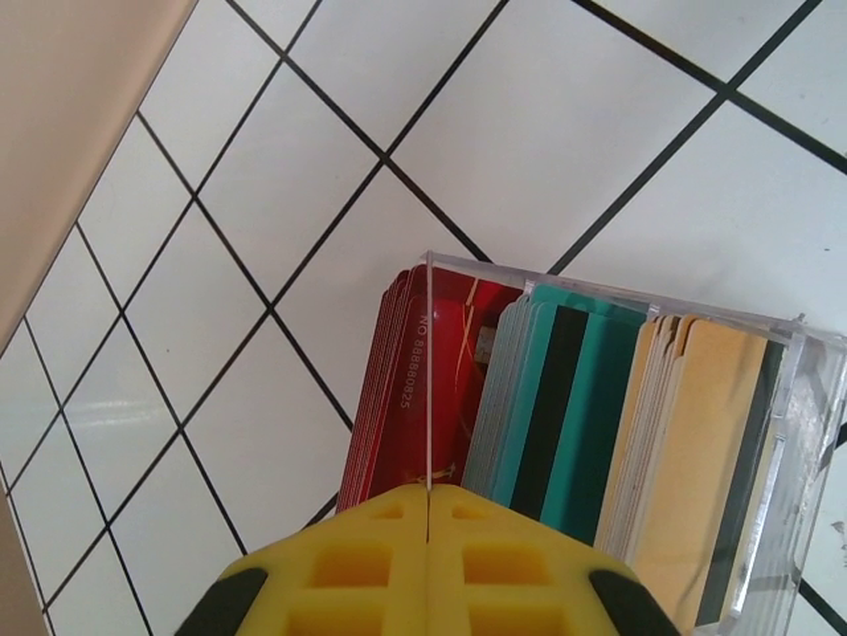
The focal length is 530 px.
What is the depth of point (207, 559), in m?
0.289
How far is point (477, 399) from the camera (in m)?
0.153
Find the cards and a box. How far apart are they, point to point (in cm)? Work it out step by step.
Cards: pixel (555, 399), depth ≈ 14.0 cm
Box: pixel (800, 436), depth ≈ 15.8 cm
Offset across the image ≈ 8.1 cm
Depth offset = 15.8 − 14.0 = 1.8 cm
Total distance = √(offset across the image² + depth offset²) = √(8.1² + 1.8²) = 8.3 cm
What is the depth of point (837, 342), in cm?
15.6
